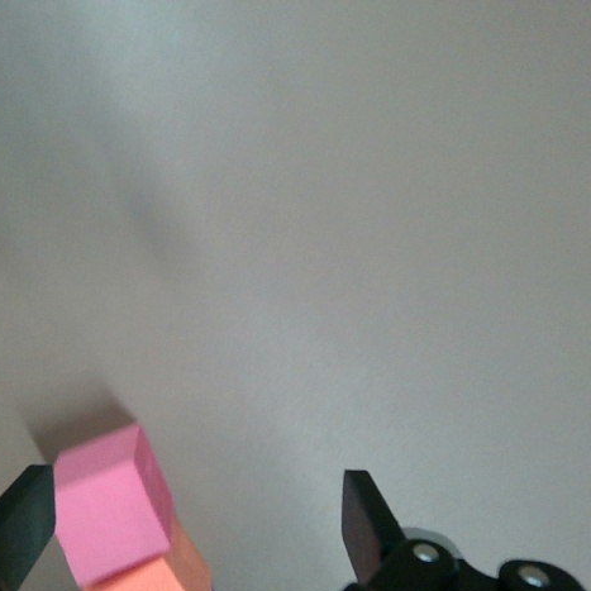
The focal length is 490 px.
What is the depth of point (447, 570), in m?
0.099
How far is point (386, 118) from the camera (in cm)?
32.5
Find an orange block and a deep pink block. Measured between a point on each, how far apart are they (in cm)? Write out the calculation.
Orange block: at (174, 581), depth ≈ 27.0 cm
Deep pink block: at (113, 494), depth ≈ 26.9 cm
Difference in the image plane ≈ 6.0 cm
Depth difference = 27.0 - 26.9 = 0.1 cm
Distance = √(difference in the image plane² + depth difference²) = √(6.0² + 0.1²) = 6.0 cm
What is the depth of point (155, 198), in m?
0.318
